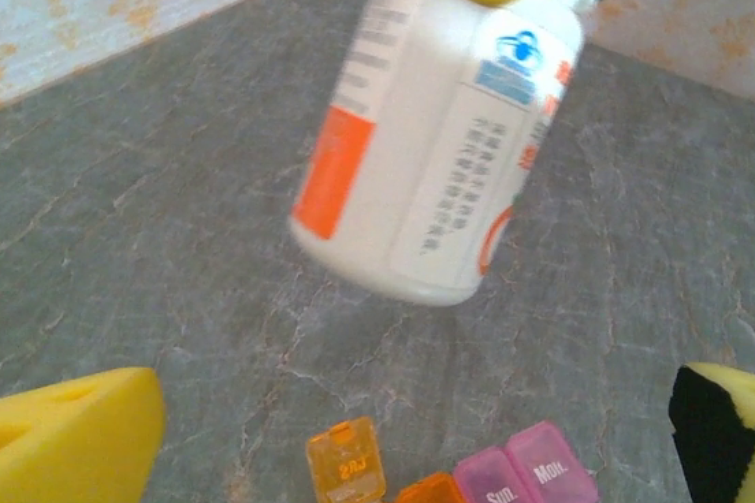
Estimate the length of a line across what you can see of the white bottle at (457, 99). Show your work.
True size ≈ 4.2 cm
Edge pixels: (346, 58), (544, 132)
Apparent size = √((544 - 346)² + (132 - 58)²) = 211 px
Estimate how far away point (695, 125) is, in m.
0.511
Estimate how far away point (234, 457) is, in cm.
25.2
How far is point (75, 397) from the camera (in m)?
0.079
